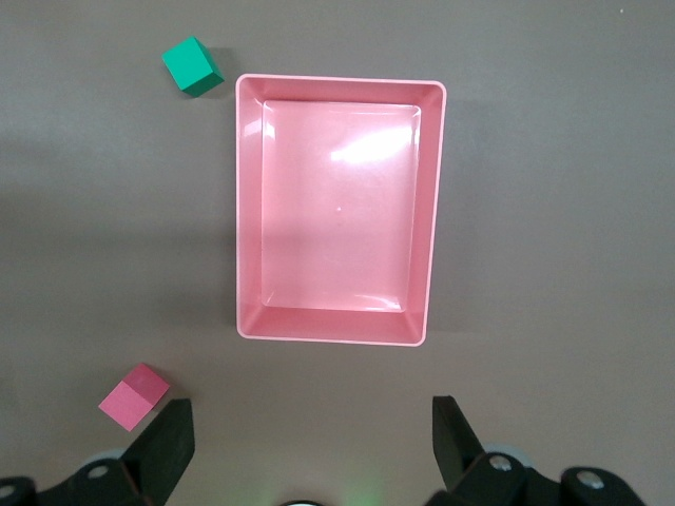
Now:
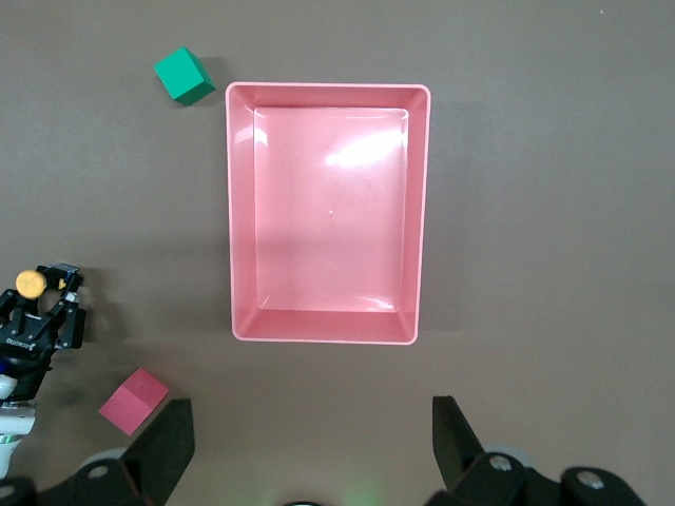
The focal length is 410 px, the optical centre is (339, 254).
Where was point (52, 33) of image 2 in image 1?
[57, 18]
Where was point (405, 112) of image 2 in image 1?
[418, 109]
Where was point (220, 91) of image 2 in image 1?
[230, 82]
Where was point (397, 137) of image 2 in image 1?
[407, 134]
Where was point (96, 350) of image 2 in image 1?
[96, 344]
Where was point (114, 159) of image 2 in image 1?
[118, 150]
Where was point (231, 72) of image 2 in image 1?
[240, 63]
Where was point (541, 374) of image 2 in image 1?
[547, 378]
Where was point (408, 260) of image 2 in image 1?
[417, 260]
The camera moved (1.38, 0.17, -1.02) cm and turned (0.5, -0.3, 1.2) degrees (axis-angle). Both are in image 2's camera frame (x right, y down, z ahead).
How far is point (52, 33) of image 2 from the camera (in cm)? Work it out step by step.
Match in image 1: (57, 18)
Lens distortion: small
Corrected for the turn = (57, 18) rotated by (-0.5, 0.3, -1.2) degrees = (57, 29)
Parallax in x = 57 − 52 = 5 px, too small to triangulate
Estimated depth ≈ 55.9 cm
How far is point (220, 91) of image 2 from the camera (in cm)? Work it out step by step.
Match in image 1: (230, 82)
Lens distortion: small
Corrected for the turn = (230, 82) rotated by (-0.5, 0.3, -1.2) degrees = (229, 89)
Parallax in x = 229 − 220 = 9 px, too small to triangulate
Estimated depth ≈ 57.0 cm
